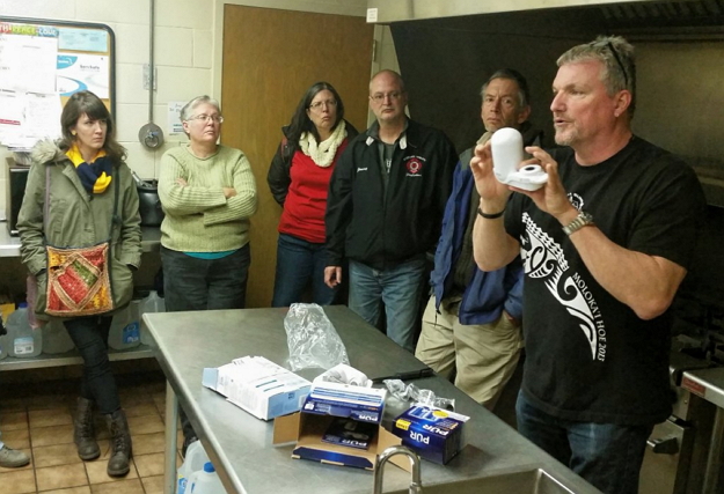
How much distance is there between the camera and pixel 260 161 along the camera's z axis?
368 cm

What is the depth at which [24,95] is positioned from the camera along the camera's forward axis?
10.5ft

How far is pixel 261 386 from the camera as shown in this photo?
1.47m

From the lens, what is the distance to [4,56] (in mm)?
3143

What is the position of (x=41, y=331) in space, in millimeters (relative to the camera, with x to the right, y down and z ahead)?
(-1357, 358, 3137)

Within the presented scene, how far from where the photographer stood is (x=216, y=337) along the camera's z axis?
6.18 ft

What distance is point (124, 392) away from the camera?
3.48 metres

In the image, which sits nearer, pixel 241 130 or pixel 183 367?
pixel 183 367

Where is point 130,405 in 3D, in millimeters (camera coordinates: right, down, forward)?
(-1048, 718, 3355)

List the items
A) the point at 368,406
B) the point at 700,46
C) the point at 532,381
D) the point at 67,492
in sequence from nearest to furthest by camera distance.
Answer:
the point at 368,406 → the point at 532,381 → the point at 700,46 → the point at 67,492

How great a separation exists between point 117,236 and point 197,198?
14.0 inches

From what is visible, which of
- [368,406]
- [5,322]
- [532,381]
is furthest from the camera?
[5,322]

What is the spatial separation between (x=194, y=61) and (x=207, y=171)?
0.78 m

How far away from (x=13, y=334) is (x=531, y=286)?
234 centimetres

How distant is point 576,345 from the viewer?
5.15 ft

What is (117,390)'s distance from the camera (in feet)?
10.6

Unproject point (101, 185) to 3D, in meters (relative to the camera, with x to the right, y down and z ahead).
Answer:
(-0.98, -0.23, 2.79)

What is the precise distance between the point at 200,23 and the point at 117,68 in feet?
1.44

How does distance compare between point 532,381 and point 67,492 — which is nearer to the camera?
point 532,381

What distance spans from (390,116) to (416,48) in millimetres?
502

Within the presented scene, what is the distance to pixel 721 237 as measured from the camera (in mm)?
2262

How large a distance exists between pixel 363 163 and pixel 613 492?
5.25 ft

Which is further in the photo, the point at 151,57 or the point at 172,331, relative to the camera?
the point at 151,57
